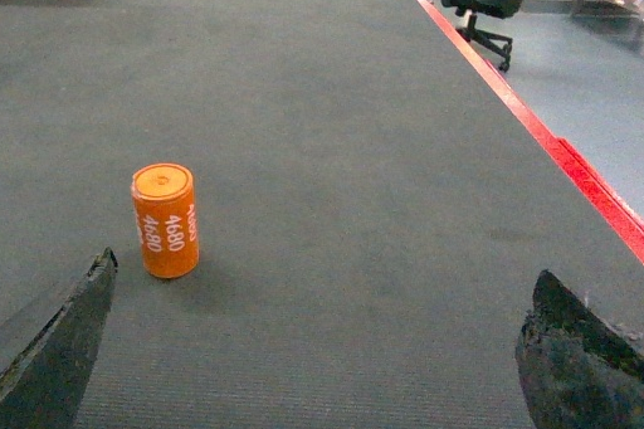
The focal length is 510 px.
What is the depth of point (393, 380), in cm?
33.4
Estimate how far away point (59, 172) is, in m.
0.528
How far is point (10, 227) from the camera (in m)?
0.450
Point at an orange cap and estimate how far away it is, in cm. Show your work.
Position in the image: (165, 222)
Opposite edges: (160, 162), (170, 278)
Apparent span = sqrt((170 - 160)**2 + (278 - 162)**2) = 116 px
Physical span ~ 9.1 cm
Distance from the camera = focal length * physical span / apparent span = 510 * 9.1 / 116 = 40.0 cm
